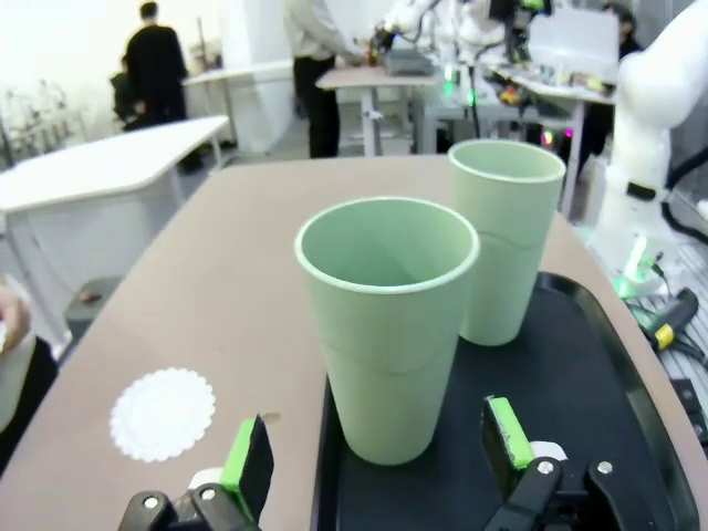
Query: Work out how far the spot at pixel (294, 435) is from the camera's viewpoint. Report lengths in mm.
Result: Approximately 282 mm.
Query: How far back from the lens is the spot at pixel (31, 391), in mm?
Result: Approximately 390 mm.
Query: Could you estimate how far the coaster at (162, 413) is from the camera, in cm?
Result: Approximately 29.8 cm.
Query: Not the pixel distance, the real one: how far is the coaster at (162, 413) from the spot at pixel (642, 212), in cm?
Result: Approximately 73.0 cm.
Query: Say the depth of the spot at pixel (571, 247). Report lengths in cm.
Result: Approximately 46.0 cm.
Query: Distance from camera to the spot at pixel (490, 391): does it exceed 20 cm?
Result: Yes.
